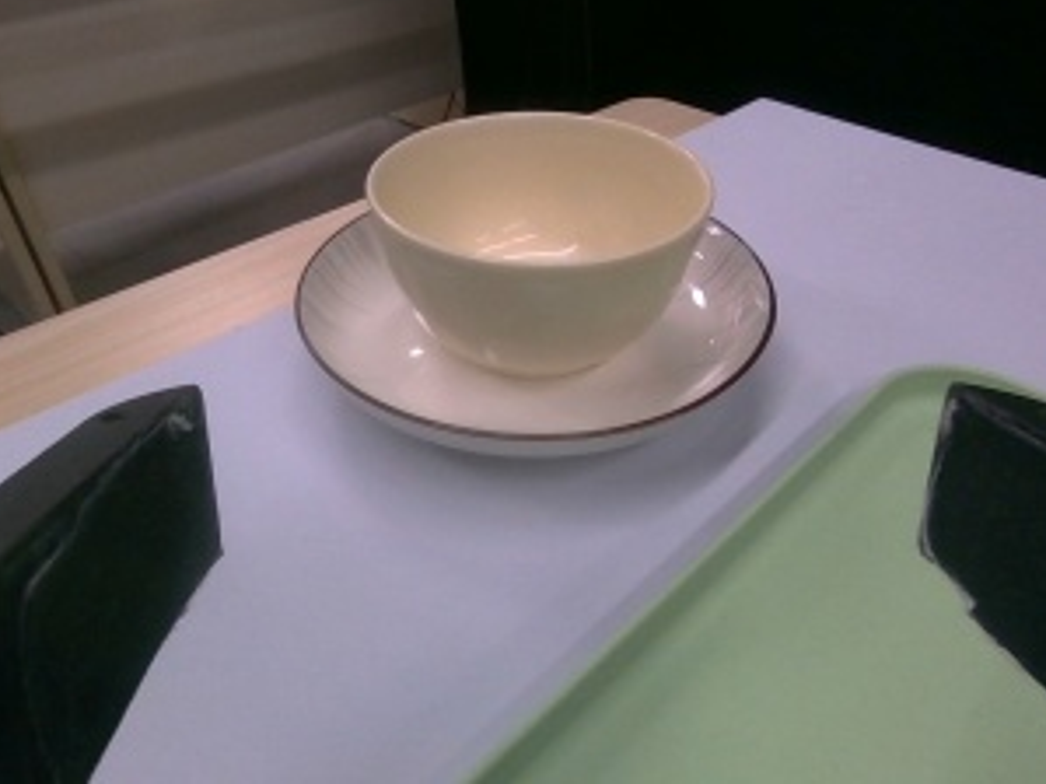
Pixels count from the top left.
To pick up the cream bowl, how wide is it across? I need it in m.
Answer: 0.096
